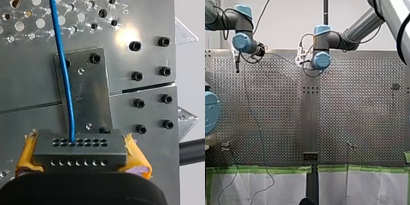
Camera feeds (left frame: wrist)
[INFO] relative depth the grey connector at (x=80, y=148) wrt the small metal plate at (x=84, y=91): -14.8 cm
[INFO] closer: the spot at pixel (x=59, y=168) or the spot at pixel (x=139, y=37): The spot at pixel (x=59, y=168)
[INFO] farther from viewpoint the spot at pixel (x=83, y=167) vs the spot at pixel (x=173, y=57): The spot at pixel (x=173, y=57)
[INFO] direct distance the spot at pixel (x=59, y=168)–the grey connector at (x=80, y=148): 1.3 cm
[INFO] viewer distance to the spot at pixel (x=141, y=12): 25.9 cm
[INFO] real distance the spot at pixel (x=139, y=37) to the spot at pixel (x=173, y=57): 4.2 cm
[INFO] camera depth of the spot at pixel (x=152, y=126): 29.4 cm
